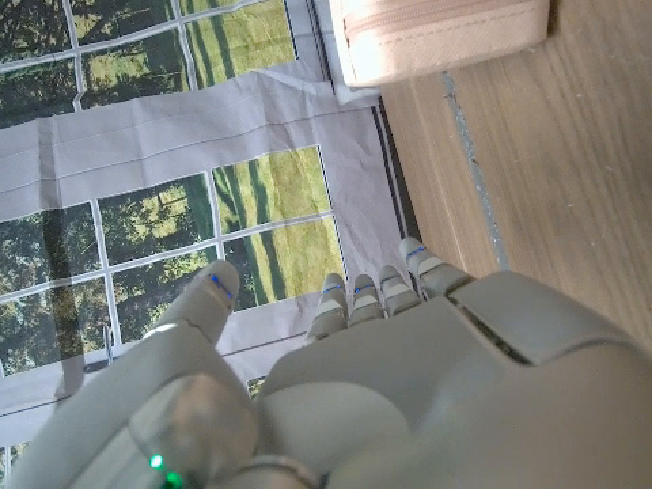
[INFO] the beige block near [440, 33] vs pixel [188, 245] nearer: the beige block near [440, 33]
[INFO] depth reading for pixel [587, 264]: 15cm
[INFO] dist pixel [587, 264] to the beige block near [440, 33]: 14cm
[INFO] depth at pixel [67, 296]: 54cm
